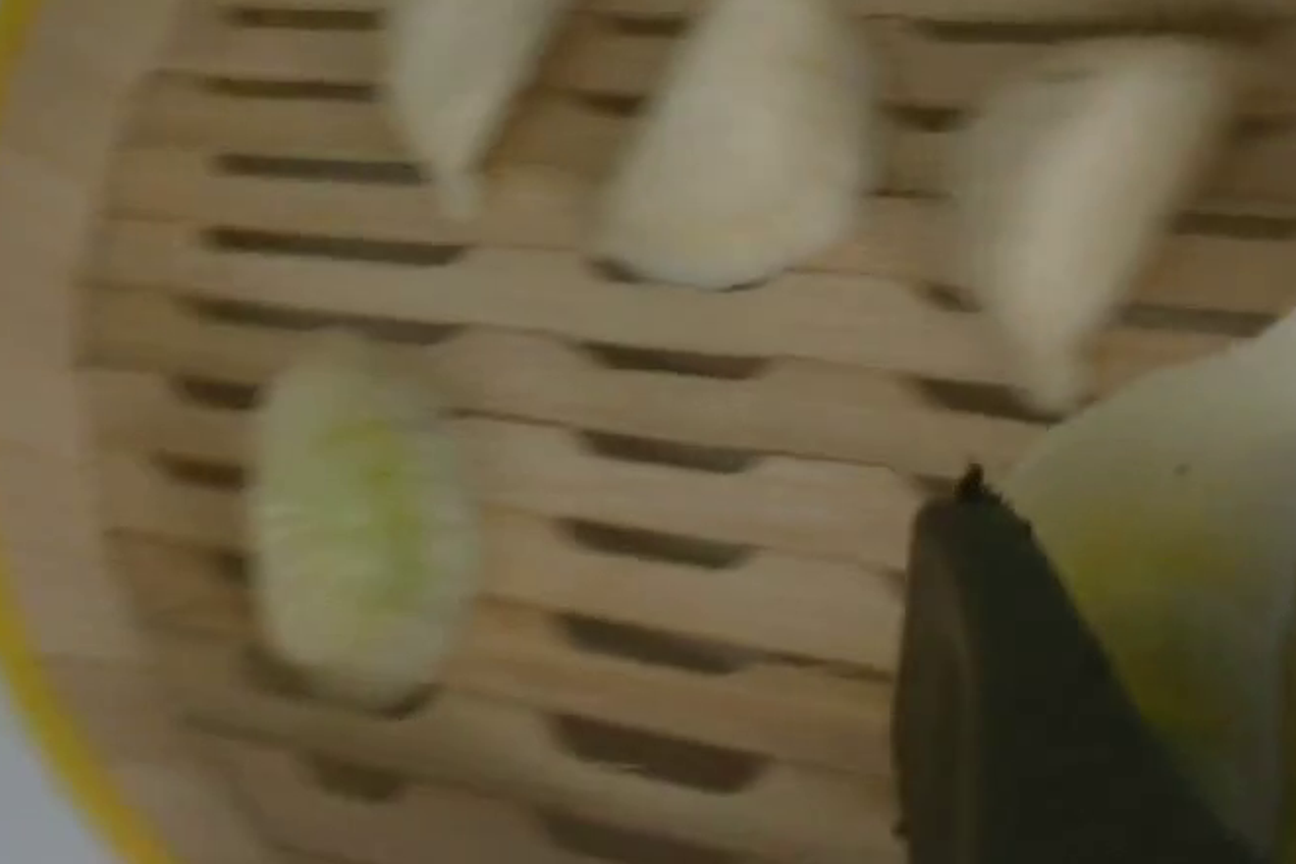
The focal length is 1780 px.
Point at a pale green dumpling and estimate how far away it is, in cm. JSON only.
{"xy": [362, 486], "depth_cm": 27.9}
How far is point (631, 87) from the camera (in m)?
0.288
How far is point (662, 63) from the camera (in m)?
0.286
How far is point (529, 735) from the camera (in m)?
0.263
